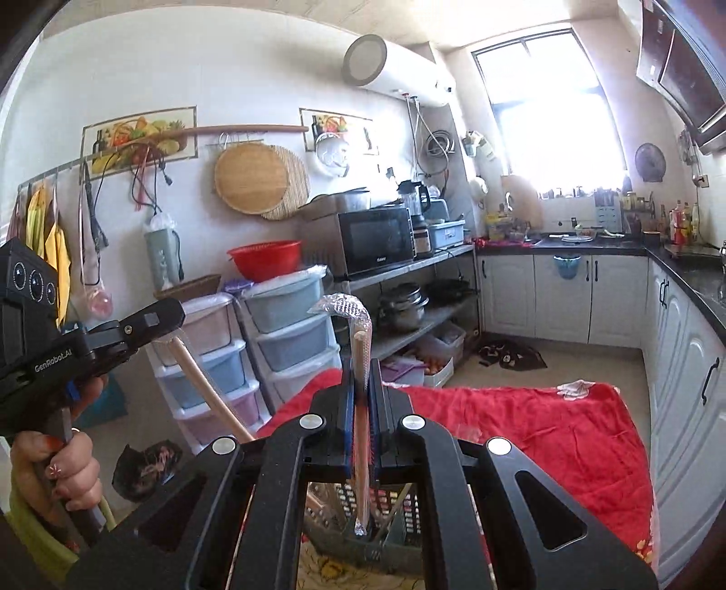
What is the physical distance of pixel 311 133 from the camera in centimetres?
135.5

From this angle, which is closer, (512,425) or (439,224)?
(512,425)

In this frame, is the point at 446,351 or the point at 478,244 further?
the point at 478,244

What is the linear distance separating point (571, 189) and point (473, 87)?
4.155ft

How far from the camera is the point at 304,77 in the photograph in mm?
1282

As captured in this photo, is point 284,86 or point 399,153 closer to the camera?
point 284,86

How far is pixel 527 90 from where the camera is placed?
61.62 inches

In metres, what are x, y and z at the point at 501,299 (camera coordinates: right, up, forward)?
(0.999, -0.006, 1.798)

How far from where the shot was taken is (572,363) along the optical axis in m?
1.38

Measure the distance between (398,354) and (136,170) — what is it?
1586mm

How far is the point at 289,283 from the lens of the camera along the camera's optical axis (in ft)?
3.09

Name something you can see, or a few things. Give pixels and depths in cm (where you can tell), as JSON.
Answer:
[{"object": "dark mesh utensil basket", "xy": [394, 522]}, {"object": "red flowered cloth", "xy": [544, 436], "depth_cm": 37.4}]

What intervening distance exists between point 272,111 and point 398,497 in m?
1.62

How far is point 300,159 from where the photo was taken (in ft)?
4.29

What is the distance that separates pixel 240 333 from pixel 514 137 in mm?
2496

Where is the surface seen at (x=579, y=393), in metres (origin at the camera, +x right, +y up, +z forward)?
(0.486, -0.210, 0.449)

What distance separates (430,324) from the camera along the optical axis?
1.50 meters

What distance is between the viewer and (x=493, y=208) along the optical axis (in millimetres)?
2082
